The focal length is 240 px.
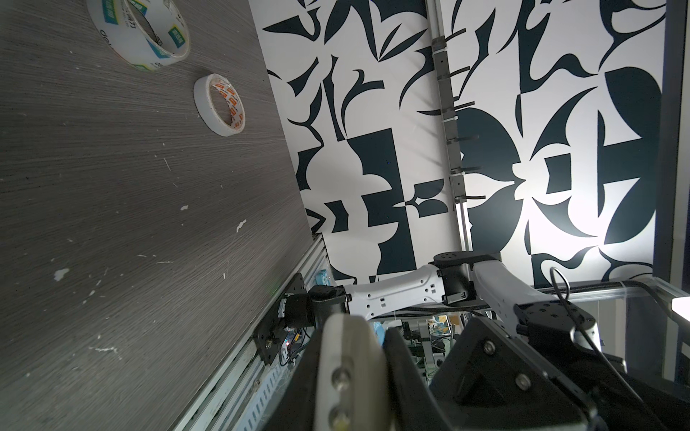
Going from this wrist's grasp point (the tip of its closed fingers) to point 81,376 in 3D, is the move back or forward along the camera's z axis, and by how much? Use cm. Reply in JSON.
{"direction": "forward", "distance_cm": 11.4}

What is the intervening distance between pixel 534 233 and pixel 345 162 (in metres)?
0.574

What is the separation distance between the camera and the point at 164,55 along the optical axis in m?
0.288

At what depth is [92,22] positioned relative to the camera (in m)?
0.261

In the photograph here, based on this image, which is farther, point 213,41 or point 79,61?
point 213,41

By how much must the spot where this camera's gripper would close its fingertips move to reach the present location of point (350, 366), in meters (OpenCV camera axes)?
(0.000, -0.009, -0.028)

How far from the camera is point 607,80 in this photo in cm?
57.9

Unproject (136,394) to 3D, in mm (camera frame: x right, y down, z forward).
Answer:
(-220, 178, 244)

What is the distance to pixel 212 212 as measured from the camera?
1.234 feet

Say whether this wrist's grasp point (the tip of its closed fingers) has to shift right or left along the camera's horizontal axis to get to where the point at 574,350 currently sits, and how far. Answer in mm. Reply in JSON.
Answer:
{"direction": "right", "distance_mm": 202}

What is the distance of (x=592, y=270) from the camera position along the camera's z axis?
27.01 inches

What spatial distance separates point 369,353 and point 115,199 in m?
0.318

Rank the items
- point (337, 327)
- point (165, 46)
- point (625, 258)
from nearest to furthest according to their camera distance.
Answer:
point (337, 327) < point (165, 46) < point (625, 258)

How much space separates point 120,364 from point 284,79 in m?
0.670

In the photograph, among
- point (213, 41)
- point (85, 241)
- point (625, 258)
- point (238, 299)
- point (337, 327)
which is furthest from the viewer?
point (625, 258)

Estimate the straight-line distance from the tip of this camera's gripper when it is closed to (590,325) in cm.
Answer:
26.8

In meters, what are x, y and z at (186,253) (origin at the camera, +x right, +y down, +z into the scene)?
(-0.225, 0.059, 0.323)

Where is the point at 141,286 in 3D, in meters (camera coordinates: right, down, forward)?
(-0.233, 0.083, 0.264)

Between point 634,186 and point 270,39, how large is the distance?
3.402 ft

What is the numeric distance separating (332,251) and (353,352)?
75.7 cm

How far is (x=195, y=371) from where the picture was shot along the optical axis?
0.307 meters

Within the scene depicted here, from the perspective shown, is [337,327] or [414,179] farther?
[414,179]

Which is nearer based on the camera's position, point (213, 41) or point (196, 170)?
point (196, 170)

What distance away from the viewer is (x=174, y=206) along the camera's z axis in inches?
12.47

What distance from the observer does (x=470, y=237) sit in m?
0.717

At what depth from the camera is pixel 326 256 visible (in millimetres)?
819

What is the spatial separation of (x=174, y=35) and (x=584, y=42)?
2.751 ft
